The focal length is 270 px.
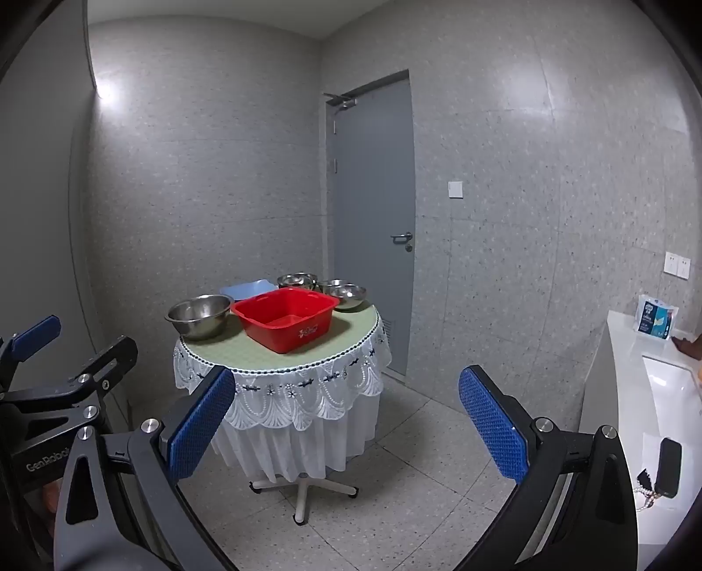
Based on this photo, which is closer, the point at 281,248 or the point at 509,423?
the point at 509,423

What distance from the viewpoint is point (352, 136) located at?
201.5 cm

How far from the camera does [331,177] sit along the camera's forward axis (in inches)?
89.45

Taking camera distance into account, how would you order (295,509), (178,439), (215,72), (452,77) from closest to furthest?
(178,439), (295,509), (452,77), (215,72)

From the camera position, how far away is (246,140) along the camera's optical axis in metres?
1.747

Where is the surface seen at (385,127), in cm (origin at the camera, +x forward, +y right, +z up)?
(174.4, 30.8, 119.0)

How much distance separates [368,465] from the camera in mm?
1227

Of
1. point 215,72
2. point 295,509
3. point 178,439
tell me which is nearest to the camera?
point 178,439

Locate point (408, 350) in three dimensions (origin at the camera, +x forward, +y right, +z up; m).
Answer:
(1.968, 0.480, -0.458)

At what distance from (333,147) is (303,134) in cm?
29.3

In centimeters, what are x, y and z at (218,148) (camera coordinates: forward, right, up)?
(161.6, -89.5, 100.7)

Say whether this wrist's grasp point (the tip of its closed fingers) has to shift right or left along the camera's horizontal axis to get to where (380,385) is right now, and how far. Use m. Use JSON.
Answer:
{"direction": "right", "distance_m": 0.090}

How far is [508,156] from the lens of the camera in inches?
44.90

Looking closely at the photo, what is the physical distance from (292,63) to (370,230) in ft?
5.641

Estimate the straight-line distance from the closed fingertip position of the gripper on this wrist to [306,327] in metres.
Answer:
0.495

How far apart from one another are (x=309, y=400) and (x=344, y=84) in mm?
2358

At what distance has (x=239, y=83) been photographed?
155.5cm

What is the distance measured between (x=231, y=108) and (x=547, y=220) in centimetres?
218.8

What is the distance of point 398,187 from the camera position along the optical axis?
179.9 cm

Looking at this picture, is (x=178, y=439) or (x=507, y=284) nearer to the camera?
(x=178, y=439)

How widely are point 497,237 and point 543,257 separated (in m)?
0.291

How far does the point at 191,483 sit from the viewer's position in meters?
1.019

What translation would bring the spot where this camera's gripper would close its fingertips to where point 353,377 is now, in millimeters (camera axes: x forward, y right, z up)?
(485, 22, -168)

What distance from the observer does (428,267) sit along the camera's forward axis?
1705mm

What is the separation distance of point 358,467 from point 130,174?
2212 millimetres

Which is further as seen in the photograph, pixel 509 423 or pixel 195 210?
pixel 195 210

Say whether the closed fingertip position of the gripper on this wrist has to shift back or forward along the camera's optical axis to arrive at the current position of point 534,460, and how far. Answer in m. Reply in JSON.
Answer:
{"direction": "back", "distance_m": 0.078}
